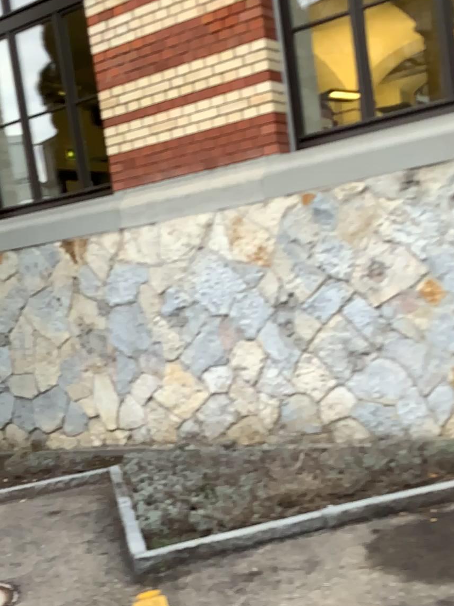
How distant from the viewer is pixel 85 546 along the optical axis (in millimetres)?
4600

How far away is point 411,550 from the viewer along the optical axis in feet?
12.1

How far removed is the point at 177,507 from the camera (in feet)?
14.6

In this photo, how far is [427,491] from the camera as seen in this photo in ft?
14.5

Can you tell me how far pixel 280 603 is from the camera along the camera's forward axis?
3360 millimetres

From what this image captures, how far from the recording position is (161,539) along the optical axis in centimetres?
432

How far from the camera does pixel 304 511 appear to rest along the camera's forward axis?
4.45 m
